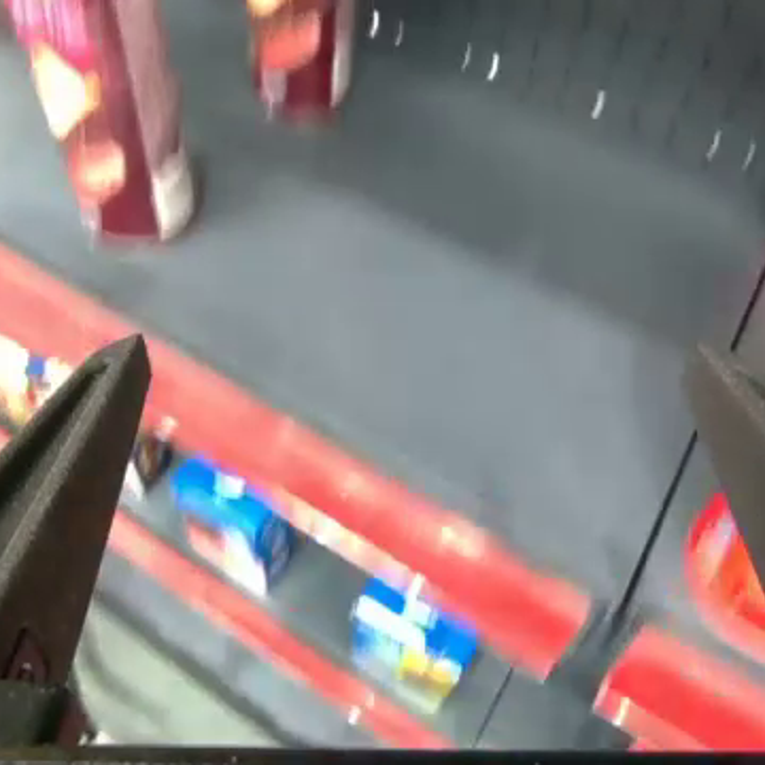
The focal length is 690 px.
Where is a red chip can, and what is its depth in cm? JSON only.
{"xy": [107, 86], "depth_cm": 31.1}
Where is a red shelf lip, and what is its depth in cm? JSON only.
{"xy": [528, 608], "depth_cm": 28.6}
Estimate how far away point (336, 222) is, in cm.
40.8
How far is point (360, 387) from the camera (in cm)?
34.7
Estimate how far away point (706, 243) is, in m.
0.422
